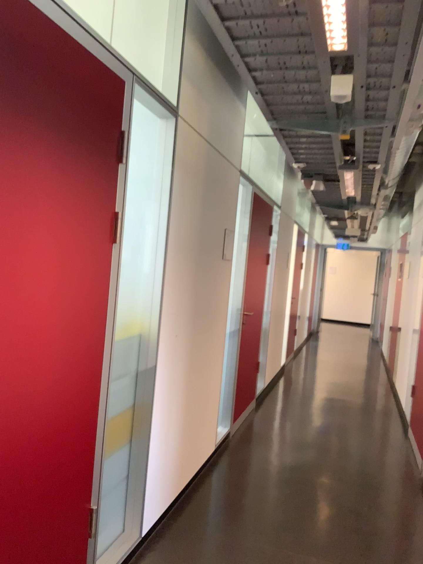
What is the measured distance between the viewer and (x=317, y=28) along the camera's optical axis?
1564mm

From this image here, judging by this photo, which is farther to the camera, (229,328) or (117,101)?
(229,328)

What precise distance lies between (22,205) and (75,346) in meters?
0.54

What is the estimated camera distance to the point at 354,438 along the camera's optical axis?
165 inches

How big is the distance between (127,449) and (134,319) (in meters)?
0.65

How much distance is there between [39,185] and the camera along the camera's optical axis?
135 centimetres

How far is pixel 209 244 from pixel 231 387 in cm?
149

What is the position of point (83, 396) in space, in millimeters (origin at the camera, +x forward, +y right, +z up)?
(1711, -467, -421)

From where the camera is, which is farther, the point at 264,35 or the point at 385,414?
the point at 385,414

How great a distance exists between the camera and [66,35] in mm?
1396

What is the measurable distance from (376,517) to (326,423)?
1672 mm

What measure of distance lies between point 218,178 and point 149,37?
3.02ft

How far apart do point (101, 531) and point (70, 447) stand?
703mm

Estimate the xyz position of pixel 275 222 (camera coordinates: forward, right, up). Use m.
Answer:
(4.91, 0.65, 0.60)

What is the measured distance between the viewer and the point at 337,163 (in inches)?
148

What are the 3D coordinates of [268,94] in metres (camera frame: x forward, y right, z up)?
(2.40, 0.29, 0.95)

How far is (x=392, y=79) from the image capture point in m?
2.13

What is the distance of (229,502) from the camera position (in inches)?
114

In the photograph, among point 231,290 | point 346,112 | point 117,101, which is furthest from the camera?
point 231,290

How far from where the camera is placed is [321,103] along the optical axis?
7.77 feet

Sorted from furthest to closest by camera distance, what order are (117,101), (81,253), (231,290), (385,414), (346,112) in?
(385,414) → (231,290) → (346,112) → (117,101) → (81,253)

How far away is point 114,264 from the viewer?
182 centimetres

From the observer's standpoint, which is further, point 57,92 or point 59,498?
point 59,498
